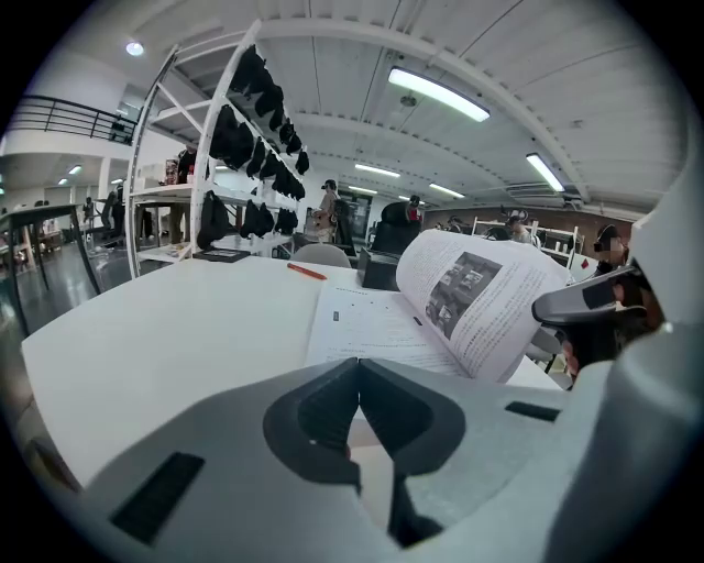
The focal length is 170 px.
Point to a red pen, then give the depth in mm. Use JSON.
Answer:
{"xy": [305, 271], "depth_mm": 424}

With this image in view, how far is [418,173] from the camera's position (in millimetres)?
4110

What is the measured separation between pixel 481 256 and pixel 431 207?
19.169ft

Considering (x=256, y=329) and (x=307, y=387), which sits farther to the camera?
(x=256, y=329)

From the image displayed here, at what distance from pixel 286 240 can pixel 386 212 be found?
1.299m

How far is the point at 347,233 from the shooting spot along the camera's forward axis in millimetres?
1459

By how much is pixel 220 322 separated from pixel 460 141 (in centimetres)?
385.5

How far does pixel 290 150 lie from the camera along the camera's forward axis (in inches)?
54.37

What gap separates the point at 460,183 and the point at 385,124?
2.906m

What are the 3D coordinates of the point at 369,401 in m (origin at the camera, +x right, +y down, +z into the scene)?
(0.008, 0.078, 0.089)

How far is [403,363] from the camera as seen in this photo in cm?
16.3

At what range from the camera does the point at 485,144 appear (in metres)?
1.971

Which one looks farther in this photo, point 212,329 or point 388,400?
point 212,329

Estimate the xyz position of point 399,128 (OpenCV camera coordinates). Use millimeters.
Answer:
(813, -2737, 2367)

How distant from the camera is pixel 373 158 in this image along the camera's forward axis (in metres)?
3.882

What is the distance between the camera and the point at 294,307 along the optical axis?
0.848 ft

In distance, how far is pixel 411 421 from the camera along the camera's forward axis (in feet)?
0.194
